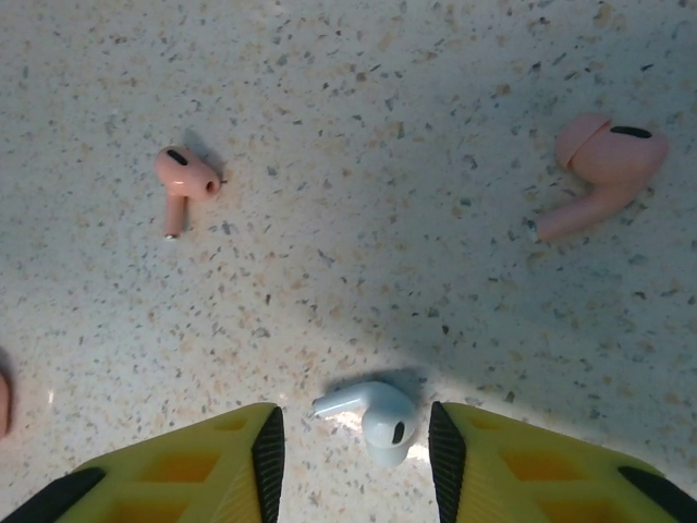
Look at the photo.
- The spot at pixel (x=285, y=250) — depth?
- Around 0.139 m.
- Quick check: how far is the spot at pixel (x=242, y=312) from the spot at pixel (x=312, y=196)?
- Around 0.048 m.
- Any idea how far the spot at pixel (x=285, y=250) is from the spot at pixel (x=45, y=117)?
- Around 0.140 m.
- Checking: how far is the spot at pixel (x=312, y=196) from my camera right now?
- Around 0.134 m.
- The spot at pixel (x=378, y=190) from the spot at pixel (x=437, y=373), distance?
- Around 0.055 m.
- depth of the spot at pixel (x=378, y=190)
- Around 0.124 m.
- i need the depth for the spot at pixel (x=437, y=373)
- Around 0.120 m.
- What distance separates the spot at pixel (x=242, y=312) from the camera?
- Around 0.148 m.
